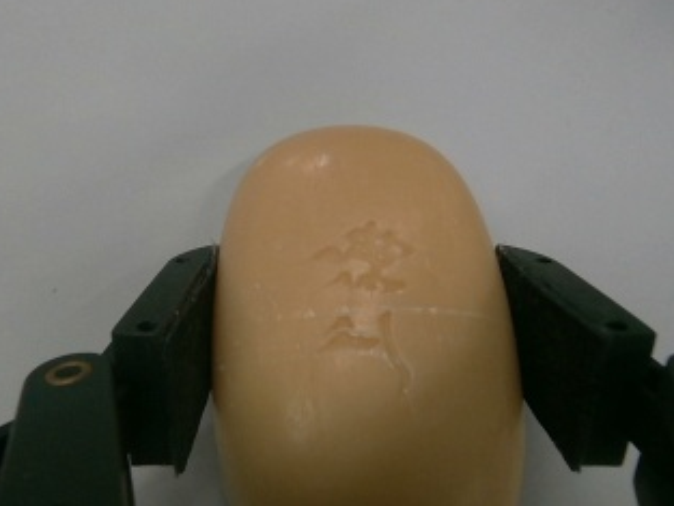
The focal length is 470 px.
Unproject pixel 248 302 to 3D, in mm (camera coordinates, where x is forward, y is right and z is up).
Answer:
(75, -14, -8)

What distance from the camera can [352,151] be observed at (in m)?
0.086

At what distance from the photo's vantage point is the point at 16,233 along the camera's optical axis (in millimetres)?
112

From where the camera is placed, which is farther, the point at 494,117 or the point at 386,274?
the point at 494,117

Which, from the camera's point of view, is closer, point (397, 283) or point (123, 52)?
point (397, 283)

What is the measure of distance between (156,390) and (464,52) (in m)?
0.129

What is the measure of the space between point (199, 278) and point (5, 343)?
57mm

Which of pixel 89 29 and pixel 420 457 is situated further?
pixel 89 29

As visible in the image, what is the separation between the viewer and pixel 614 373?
0.067 m

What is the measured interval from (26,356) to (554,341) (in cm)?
10.7

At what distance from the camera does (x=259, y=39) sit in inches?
5.57

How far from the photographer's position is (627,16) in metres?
0.152

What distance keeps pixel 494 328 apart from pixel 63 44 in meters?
0.146

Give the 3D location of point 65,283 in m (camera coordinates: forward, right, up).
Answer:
(0.107, -0.065, -0.007)

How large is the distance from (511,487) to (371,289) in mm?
38

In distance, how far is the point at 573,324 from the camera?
72 millimetres

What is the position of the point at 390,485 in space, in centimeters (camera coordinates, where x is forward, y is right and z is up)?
(6.5, 0.7, -3.2)

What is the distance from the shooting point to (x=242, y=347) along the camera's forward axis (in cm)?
7.2

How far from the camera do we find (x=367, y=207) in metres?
0.079

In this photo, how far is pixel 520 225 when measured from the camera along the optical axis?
0.393ft

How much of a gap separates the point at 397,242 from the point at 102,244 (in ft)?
0.250
